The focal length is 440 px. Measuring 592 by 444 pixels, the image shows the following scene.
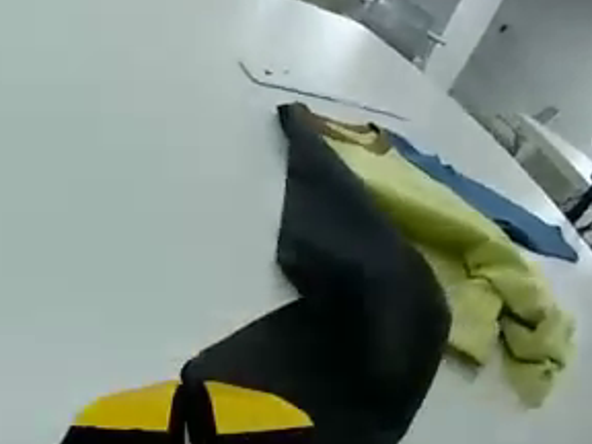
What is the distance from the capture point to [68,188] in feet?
0.71

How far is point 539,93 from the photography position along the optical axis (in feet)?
13.95

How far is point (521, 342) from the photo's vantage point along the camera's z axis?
0.31m

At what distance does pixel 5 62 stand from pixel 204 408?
31.1 cm

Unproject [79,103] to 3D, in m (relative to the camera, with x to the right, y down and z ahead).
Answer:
(-0.154, -0.086, 0.276)

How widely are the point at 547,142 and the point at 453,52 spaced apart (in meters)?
2.51

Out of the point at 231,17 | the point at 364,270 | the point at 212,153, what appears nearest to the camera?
the point at 364,270

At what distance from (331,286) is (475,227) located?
17.3 cm

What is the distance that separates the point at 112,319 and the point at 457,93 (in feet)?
17.90

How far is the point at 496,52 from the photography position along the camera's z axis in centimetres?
453.8

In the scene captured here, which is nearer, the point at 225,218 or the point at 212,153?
the point at 225,218

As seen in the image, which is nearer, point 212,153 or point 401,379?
point 401,379

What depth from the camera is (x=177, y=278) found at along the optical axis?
21.4cm

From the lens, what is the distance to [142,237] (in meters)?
0.22

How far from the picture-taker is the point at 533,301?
308mm

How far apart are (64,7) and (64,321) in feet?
1.31

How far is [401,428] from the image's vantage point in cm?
20.5

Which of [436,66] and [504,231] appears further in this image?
[436,66]

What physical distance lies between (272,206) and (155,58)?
21.1cm

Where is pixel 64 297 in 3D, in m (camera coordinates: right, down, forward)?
(-0.100, 0.035, 0.170)

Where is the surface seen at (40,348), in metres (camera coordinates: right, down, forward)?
(-0.100, 0.053, 0.148)

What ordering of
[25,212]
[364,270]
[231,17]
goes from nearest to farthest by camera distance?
[25,212] → [364,270] → [231,17]

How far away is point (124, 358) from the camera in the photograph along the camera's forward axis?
16.7 cm
